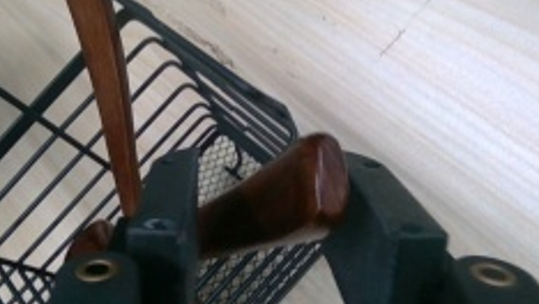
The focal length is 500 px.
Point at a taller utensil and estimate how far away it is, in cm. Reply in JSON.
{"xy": [95, 49], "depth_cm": 15.8}
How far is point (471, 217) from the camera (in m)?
0.229
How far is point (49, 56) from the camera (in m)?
0.354
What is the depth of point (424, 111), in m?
0.253
